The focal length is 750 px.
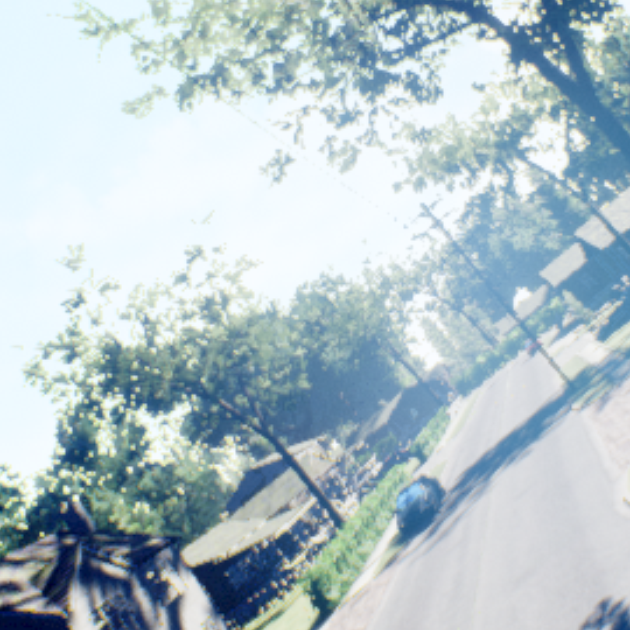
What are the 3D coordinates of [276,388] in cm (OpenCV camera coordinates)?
(-220, 457, 5099)

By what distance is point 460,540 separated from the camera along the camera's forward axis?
25810 mm

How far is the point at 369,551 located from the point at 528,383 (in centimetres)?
2417

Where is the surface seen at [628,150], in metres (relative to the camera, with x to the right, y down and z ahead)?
(7.16, -3.76, 15.92)

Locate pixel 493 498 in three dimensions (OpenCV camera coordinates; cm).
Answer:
(677, 663, 2792)

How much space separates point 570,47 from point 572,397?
2147 cm

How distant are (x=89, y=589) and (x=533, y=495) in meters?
22.8

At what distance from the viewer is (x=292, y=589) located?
49.7m

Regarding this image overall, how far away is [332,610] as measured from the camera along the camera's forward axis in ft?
107

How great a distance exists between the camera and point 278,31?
1970cm

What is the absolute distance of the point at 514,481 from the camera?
27610mm

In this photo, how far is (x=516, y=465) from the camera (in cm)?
3015

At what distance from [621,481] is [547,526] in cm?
252

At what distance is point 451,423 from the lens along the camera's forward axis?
79.4 m

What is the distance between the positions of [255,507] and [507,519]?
48.7 m

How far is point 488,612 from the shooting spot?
55.9 feet

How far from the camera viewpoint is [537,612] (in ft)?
48.4
